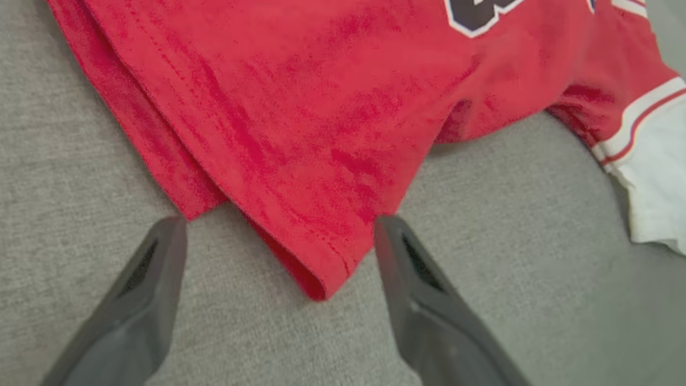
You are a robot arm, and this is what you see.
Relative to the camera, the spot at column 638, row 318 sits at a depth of 249 mm.
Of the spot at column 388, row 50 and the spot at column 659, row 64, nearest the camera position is the spot at column 388, row 50.
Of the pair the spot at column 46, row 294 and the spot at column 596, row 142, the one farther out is the spot at column 596, row 142.
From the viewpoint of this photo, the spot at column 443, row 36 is 198 mm away.
